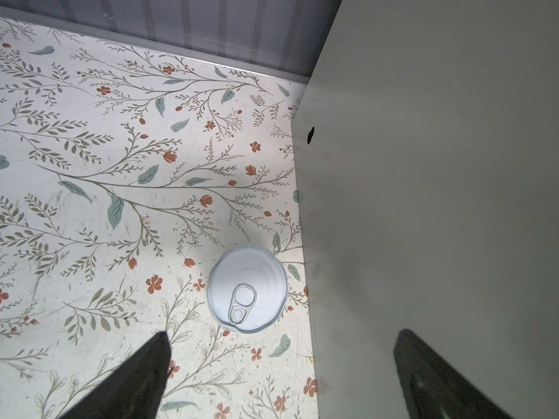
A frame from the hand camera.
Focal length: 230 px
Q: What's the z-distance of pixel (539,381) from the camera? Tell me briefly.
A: Close to 3.3in.
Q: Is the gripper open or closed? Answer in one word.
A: Open
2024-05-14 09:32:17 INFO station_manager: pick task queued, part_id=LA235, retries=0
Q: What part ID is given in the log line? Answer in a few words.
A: LA235
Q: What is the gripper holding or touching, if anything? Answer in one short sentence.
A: The gripper isn't holding or touching anything.
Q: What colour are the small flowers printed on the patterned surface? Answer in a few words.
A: Orange-red
